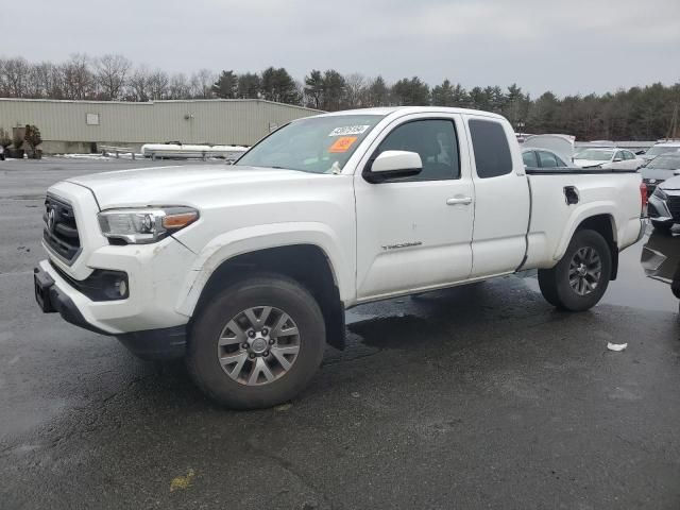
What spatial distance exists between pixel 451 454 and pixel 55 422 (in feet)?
7.64

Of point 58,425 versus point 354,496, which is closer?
point 354,496

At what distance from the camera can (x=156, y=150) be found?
38.0m

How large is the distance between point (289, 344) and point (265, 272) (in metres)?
0.49

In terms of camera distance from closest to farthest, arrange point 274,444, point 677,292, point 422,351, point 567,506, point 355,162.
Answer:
point 567,506 < point 274,444 < point 355,162 < point 422,351 < point 677,292

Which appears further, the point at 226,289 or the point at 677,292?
the point at 677,292

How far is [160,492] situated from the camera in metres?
2.65

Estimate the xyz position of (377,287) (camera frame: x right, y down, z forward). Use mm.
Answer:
(269, 231, 3928)

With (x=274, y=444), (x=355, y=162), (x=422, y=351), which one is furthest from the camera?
(x=422, y=351)

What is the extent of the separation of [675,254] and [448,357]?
2540mm

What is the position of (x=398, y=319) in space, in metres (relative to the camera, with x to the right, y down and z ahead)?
(0.59, 0.65, 5.55)

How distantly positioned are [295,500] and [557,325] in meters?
3.63

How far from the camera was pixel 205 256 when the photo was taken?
309 cm

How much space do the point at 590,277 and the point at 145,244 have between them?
4.53 metres

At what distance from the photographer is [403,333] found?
5.12 meters

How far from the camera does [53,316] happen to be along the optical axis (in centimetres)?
520

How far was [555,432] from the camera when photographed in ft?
10.8

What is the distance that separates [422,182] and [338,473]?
2210mm

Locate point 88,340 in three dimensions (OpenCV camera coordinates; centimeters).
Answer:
(-211, 72, 463)

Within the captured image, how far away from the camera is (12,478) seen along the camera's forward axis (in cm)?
273

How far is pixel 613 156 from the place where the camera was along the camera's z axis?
20750mm

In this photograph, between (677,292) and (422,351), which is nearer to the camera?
(422,351)

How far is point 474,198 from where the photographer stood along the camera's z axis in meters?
4.42
